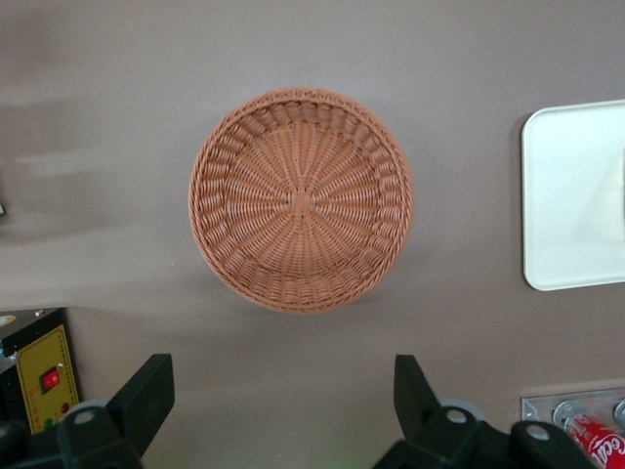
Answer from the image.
Is the point at (205, 257) in front of the point at (463, 448), as seen from the camera? True or false? -> false
What's the distance from my viewpoint to the point at (362, 229)? Use a full sentence. -> The camera depth at the point at (362, 229) is 54.3 cm.
What's the distance from my viewpoint to the point at (213, 124)? Use a full sentence. -> By my estimate, the point at (213, 124) is 52.7 cm from the camera.
What's the distance from my viewpoint to the point at (396, 270)? Use a full sentence. -> The range from the camera to the point at (396, 270) is 56.8 cm.
Camera-to-point at (340, 355) range? Use a full sentence. -> The point at (340, 355) lies at roughly 58.9 cm from the camera.
the depth at the point at (551, 108)? Use a full sentence. -> The camera sees the point at (551, 108) at a depth of 53.0 cm.
